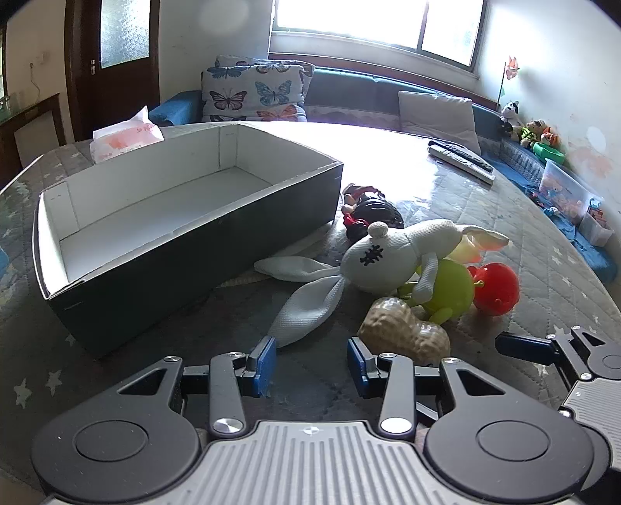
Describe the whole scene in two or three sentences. A table with a star-patterned cover holds an open, empty box and a small pile of toys, including a white long-eared plush. Behind the table are a blue sofa with cushions, a bright window and a dark door. Black gripper parts with blue tips reach in from the bottom of the view.
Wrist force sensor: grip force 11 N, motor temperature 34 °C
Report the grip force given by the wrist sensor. The grip force is 11 N.
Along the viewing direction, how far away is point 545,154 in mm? 1373 mm
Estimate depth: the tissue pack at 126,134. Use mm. 348 mm
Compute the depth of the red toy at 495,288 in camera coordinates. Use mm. 209 mm
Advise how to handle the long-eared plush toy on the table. Grasp its soft body gently.
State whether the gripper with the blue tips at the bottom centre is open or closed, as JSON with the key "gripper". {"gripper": "open"}
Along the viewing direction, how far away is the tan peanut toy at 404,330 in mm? 174 mm
